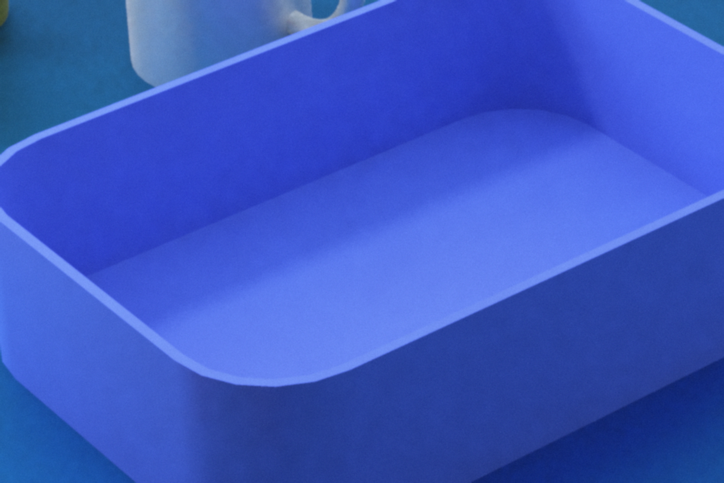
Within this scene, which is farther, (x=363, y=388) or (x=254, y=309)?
(x=254, y=309)

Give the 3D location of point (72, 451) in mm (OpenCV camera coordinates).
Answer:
(-100, 73, 1050)

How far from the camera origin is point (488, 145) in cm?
120.7

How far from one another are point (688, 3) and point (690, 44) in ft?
0.544

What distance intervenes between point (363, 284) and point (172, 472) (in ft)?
0.486

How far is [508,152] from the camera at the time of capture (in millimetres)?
1202

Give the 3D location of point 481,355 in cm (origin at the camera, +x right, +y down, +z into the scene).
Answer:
(4.0, 3.8, 100.3)

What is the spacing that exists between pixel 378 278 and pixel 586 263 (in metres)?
0.133

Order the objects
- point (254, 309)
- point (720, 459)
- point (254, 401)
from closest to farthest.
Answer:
point (254, 401), point (720, 459), point (254, 309)

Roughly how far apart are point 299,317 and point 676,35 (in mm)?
182

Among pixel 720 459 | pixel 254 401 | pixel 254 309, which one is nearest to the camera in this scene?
pixel 254 401

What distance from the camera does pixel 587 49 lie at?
3.935ft

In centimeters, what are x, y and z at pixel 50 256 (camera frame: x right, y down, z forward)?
(-10.6, 0.5, 102.9)

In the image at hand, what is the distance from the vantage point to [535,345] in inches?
40.08

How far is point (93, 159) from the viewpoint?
1115 mm

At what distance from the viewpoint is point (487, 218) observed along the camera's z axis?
3.811ft

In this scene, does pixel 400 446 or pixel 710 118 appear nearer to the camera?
pixel 400 446

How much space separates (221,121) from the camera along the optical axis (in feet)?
3.759

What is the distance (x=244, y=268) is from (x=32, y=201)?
0.087 meters

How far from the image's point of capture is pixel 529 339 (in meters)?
1.015

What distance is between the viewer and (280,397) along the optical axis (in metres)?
0.964

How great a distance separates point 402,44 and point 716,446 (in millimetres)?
233

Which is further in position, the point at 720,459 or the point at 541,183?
the point at 541,183
